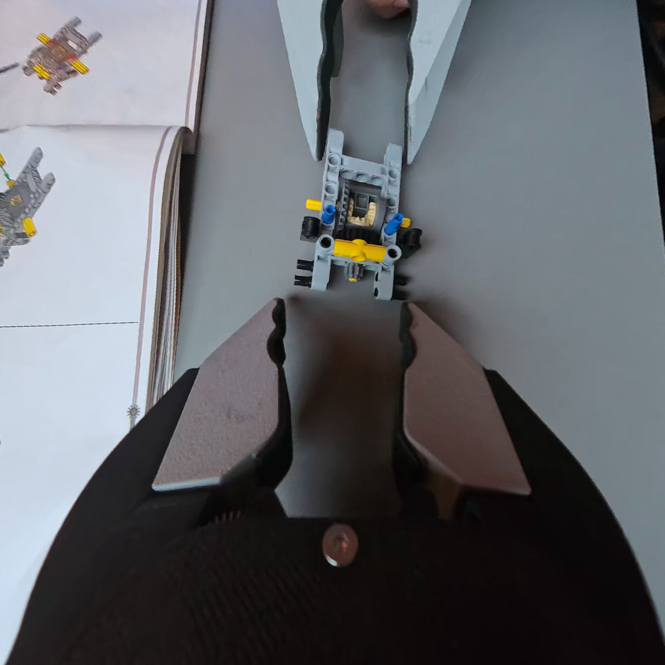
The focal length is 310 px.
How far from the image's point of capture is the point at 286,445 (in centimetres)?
7.7

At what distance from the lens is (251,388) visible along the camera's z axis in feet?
0.281

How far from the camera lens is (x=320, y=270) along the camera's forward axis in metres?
0.147

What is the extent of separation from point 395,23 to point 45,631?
1.010ft

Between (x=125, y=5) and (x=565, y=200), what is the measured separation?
0.313 meters

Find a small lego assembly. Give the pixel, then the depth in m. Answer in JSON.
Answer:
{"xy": [357, 219], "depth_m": 0.154}

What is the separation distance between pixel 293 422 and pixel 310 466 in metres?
0.021

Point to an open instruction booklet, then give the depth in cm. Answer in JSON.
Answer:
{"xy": [78, 223], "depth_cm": 16.4}

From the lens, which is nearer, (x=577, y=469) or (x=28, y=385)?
(x=577, y=469)

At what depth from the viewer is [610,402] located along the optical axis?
0.140m

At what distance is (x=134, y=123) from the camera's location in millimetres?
188

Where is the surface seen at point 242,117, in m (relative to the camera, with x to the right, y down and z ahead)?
(-0.055, -0.133, 0.191)

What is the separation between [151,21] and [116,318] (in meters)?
0.209

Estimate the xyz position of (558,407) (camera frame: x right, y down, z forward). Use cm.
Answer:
(10.7, 3.6, 14.1)

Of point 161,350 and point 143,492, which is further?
point 161,350

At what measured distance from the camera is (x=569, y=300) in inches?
6.03

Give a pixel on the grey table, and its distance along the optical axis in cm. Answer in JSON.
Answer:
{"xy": [512, 282], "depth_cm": 15.7}

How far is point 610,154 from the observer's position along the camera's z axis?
173 mm

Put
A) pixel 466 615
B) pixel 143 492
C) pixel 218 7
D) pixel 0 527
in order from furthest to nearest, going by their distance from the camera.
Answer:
1. pixel 218 7
2. pixel 0 527
3. pixel 143 492
4. pixel 466 615

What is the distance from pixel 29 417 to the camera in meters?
0.147
